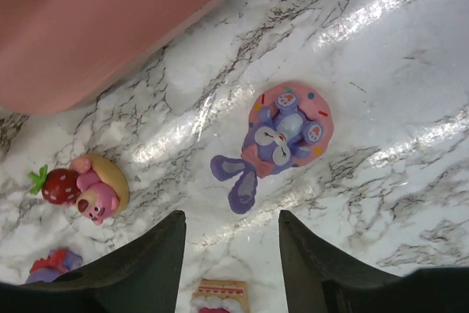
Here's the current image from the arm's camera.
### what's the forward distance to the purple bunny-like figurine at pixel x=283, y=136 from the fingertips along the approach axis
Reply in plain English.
The remaining forward travel before the fingers are even with the purple bunny-like figurine at pixel x=283, y=136 is 7.4 centimeters.

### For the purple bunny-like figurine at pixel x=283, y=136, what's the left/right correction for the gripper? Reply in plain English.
Seen from the wrist camera, the purple bunny-like figurine at pixel x=283, y=136 is offset from the fingertips by 3.3 centimeters to the right.

